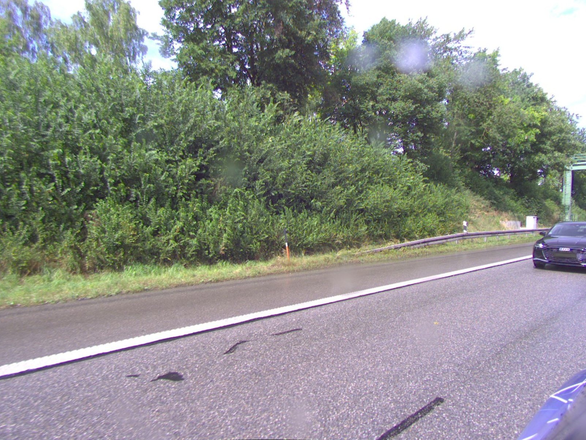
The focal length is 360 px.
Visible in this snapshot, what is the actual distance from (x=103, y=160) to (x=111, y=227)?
2.58m

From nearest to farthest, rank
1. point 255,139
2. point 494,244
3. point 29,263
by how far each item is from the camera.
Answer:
point 29,263 < point 255,139 < point 494,244

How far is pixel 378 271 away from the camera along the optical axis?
33.1 ft

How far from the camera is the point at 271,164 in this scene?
14.7 metres

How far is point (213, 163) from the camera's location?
13.0 meters

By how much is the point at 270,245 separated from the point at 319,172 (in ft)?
17.9

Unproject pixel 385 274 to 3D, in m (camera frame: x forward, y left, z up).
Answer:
(9.48, -2.35, -1.34)

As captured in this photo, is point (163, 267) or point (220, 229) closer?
point (163, 267)

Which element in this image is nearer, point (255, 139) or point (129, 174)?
point (129, 174)

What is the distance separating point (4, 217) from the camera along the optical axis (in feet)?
28.4

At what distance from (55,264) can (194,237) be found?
12.7 ft

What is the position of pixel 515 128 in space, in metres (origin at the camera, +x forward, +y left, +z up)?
(31.17, -18.31, 7.30)

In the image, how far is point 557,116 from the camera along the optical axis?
38.9m

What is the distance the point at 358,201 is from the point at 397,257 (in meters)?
5.02

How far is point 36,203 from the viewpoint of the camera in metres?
8.82

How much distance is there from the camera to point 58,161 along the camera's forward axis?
9.52 m

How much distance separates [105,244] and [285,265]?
5.02 m

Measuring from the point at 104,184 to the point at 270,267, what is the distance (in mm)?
5508

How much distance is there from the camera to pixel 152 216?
1041 centimetres

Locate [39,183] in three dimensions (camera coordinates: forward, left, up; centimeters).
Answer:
(885, 644, 90)

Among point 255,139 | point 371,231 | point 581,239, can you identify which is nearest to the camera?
point 581,239

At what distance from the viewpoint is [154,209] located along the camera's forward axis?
1109 centimetres

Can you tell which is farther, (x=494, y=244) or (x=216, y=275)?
(x=494, y=244)
